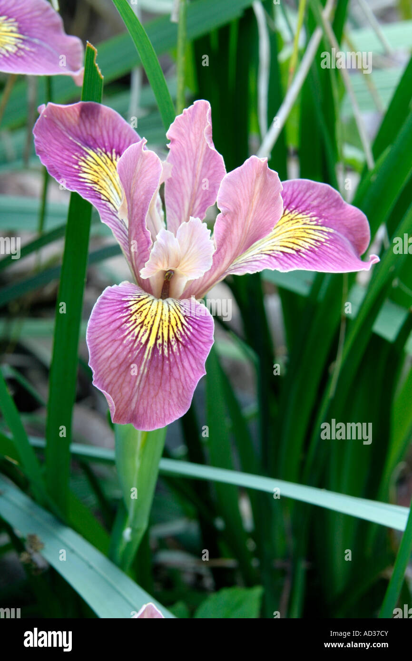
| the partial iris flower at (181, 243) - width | 7.4 centimeters |
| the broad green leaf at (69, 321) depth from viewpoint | 17.4 centimeters |
